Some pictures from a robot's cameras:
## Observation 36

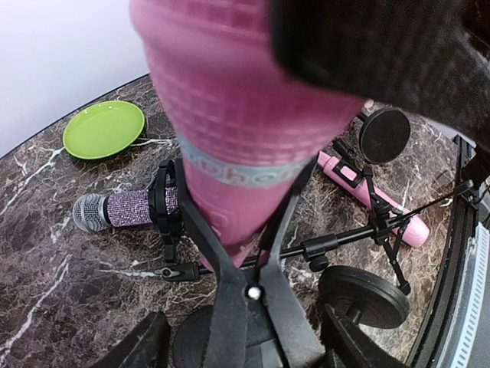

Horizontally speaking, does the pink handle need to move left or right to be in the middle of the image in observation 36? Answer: left
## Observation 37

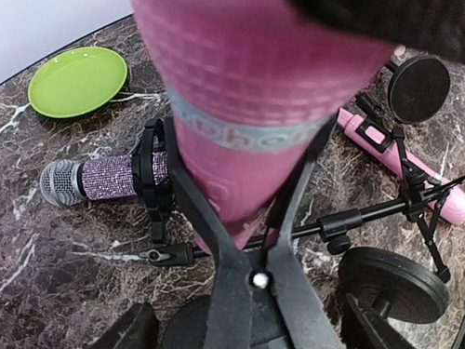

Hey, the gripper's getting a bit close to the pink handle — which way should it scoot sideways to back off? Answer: left
